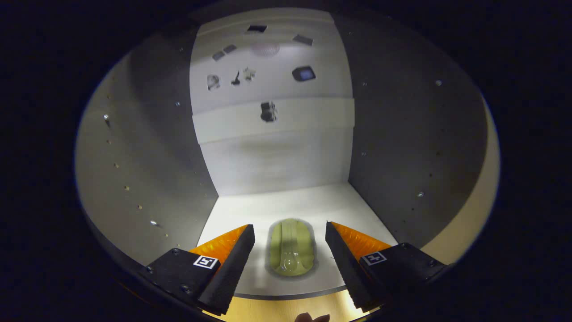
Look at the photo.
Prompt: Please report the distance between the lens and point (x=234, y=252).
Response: Approximately 8.4 centimetres.

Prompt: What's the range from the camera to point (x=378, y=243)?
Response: The depth is 8.2 centimetres.

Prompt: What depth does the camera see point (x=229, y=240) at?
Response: Maybe 10.1 centimetres.

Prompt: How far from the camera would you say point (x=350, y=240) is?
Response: 9.7 centimetres or so.

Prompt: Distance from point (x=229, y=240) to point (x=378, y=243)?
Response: The distance is about 12.7 centimetres.

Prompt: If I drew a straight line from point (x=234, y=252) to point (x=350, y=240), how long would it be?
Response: Straight line: 9.5 centimetres.

